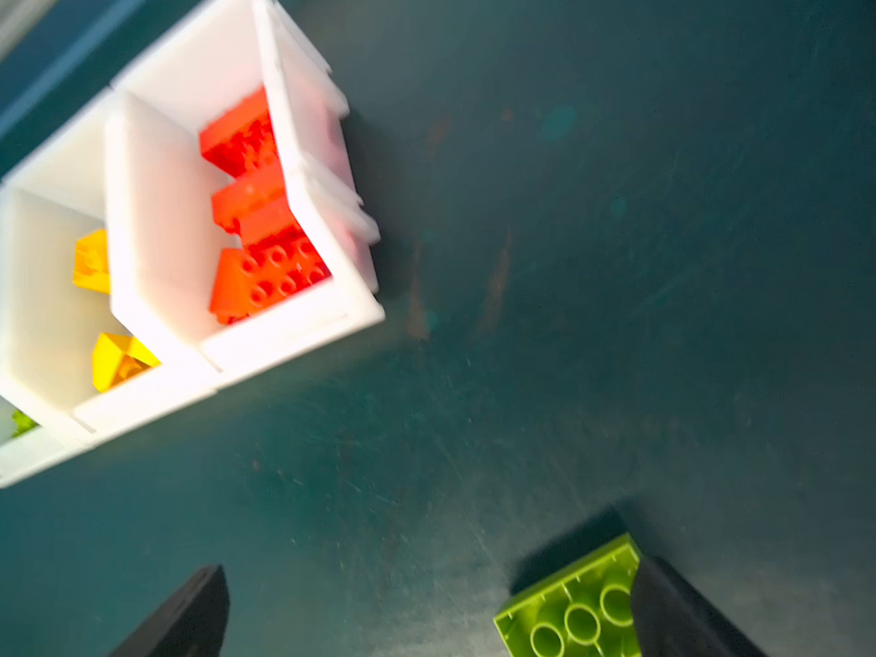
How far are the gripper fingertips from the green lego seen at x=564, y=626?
approx 11.6 centimeters
